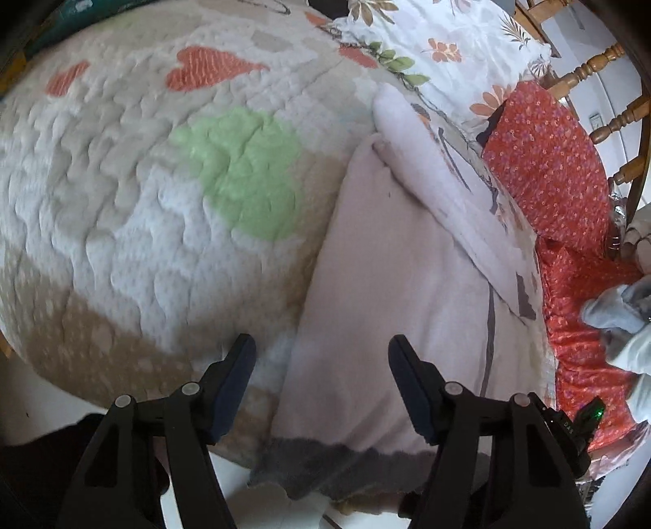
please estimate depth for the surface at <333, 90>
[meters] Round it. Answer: 0.22 meters from the camera.
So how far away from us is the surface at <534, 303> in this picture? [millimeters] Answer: I'd say 443 millimeters.
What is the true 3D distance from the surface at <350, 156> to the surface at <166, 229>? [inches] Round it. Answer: Around 6 inches, point to point.
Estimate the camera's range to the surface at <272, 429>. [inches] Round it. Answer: It's roughly 4 inches from the lens.
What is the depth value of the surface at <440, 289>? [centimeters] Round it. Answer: The surface at <440, 289> sits about 19 centimeters away.
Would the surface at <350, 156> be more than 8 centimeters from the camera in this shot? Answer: yes
